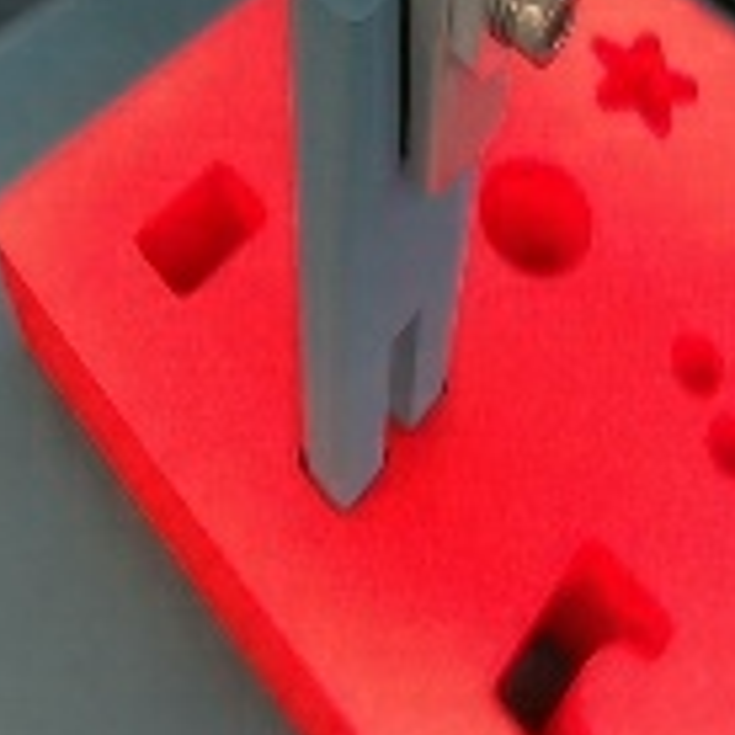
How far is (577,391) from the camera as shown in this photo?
0.740ft

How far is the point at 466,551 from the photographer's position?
0.205 metres

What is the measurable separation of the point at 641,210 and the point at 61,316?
17.2 cm

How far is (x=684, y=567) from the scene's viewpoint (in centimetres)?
20.7

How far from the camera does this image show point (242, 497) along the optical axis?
0.679 ft

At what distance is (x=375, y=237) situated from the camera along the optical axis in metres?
0.147

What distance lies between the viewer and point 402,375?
7.86 inches

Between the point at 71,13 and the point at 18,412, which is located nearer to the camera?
the point at 18,412

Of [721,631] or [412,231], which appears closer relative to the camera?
[412,231]

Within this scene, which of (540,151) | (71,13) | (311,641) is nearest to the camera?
(311,641)

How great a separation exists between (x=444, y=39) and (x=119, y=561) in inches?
6.85

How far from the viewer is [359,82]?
121 mm

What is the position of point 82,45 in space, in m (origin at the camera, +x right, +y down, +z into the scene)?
(-0.119, -0.101, 0.338)

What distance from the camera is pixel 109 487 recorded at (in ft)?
0.847

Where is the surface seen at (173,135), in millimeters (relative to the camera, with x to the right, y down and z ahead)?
(-60, -54, 253)

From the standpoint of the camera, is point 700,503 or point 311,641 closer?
point 311,641

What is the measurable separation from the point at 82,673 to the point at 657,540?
0.156 metres

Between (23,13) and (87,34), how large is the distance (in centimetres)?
2.8

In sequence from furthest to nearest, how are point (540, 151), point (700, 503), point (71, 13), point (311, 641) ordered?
point (71, 13) → point (540, 151) → point (700, 503) → point (311, 641)

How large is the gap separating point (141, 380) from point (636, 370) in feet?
0.438

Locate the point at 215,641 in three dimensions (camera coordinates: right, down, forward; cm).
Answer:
(-4.3, 5.8, 24.1)

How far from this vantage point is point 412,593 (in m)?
0.199
